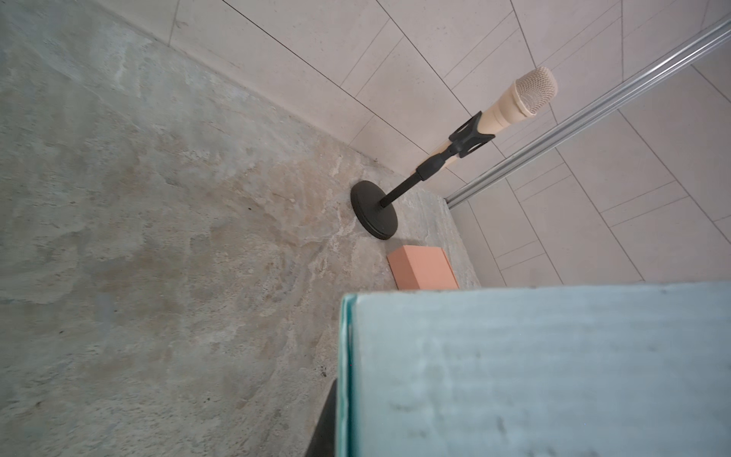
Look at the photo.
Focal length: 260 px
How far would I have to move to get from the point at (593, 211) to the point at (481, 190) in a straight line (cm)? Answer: Roughly 28.0cm
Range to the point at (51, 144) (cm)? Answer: Roughly 20.3cm
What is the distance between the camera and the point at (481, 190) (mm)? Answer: Roughly 830mm
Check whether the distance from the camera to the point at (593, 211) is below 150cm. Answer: Yes
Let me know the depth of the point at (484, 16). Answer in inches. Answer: Roughly 16.3in
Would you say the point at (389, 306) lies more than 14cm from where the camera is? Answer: No
